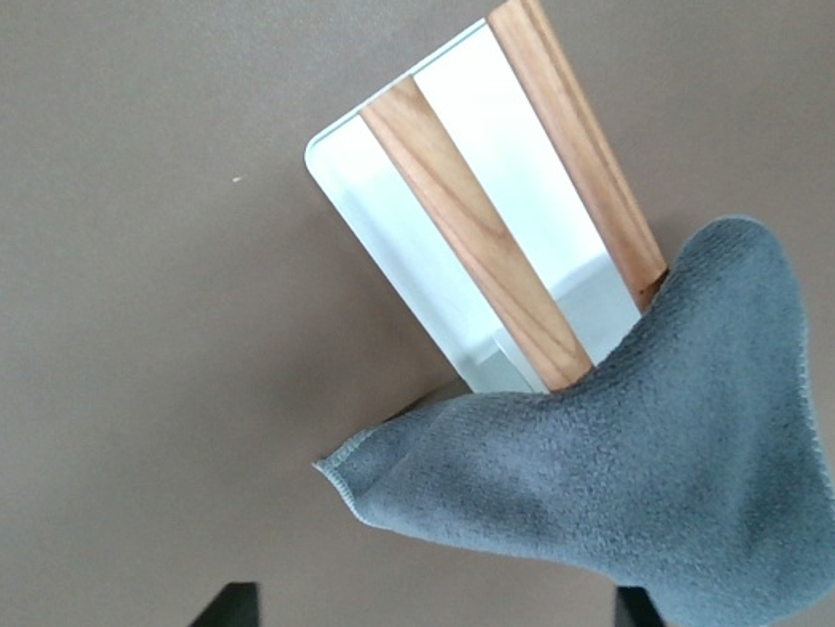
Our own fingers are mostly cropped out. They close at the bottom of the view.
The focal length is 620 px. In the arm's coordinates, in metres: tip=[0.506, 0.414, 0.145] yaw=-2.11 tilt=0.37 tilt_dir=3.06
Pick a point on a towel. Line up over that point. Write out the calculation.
Towel: pixel (635, 473)
Going straight down, the gripper lands at: (420, 473)
Error right in the picture ≈ 0.058 m
Error up in the picture ≈ 0.024 m
Picture right, in the arm's axes = (cos(yaw), sin(yaw)) = (cos(-2.11), sin(-2.11)) = (-0.513, -0.858)
Picture up, in the arm's axes = (-sin(yaw), cos(yaw)) = (0.858, -0.513)
Move = error right * picture right + error up * picture up = 0.058 * (-0.513, -0.858) + 0.024 * (0.858, -0.513) = (-0.009, -0.062) m
New position = tip + move = (0.506, 0.414) + (-0.009, -0.062) = (0.497, 0.352) m
Distance to move = sqrt((-0.009)^2 + (-0.062)^2) = 0.063 m
Lined up to begin with (within 0.02 m)? 0.063 >= 0.02, so no
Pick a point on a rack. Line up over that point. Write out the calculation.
Rack: pixel (443, 198)
Going straight down, the gripper lands at: (420, 473)
Error right in the picture ≈ 0.009 m
Error up in the picture ≈ 0.100 m
Picture right, in the arm's axes = (cos(yaw), sin(yaw)) = (cos(-2.11), sin(-2.11)) = (-0.513, -0.858)
Picture up, in the arm's axes = (-sin(yaw), cos(yaw)) = (0.858, -0.513)
Move = error right * picture right + error up * picture up = 0.009 * (-0.513, -0.858) + 0.100 * (0.858, -0.513) = (0.081, -0.059) m
New position = tip + move = (0.506, 0.414) + (0.081, -0.059) = (0.587, 0.355) m
Distance to move = sqrt(0.081^2 + (-0.059)^2) = 0.100 m
Lined up to begin with (within 0.02 m)? 0.100 >= 0.02, so no
